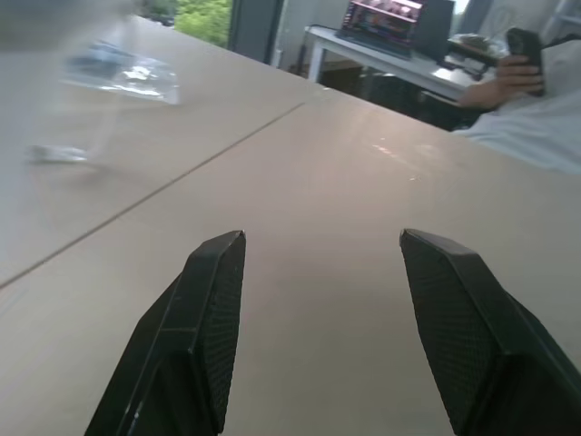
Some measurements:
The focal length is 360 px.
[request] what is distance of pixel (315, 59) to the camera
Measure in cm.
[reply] Around 133.8 centimeters
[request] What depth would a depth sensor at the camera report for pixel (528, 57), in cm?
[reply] Around 83.6 centimeters
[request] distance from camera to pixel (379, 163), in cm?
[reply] Around 39.4 centimeters
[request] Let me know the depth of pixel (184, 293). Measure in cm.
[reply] Around 6.7 centimeters
